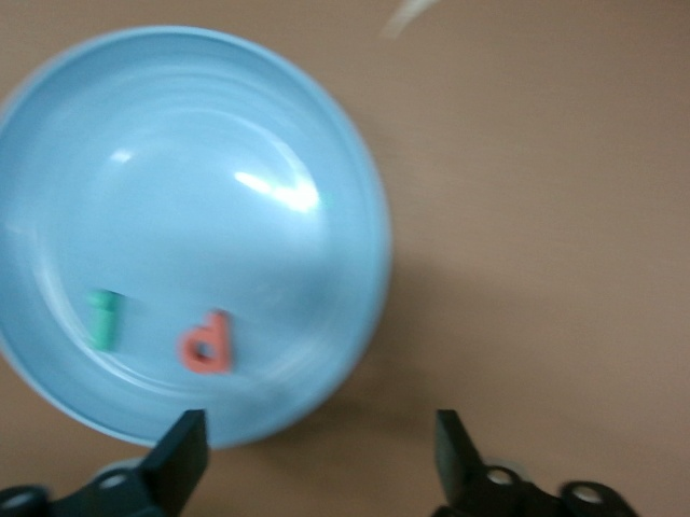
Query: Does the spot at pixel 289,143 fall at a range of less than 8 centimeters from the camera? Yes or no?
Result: no
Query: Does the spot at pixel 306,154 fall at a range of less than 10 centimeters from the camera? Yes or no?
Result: no
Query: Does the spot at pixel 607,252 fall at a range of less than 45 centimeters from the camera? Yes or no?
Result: yes
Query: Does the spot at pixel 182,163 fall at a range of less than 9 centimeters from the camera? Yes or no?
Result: no
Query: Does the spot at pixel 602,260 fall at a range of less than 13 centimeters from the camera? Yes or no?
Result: no
